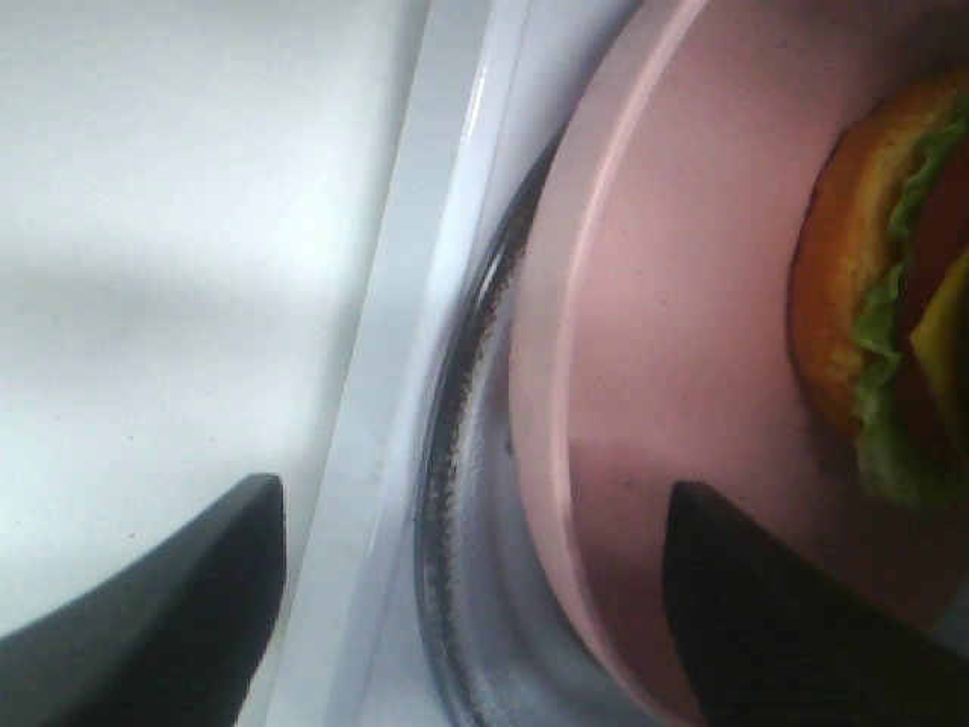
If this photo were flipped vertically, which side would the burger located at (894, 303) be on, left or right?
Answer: right
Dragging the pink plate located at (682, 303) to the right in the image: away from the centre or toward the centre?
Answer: away from the centre
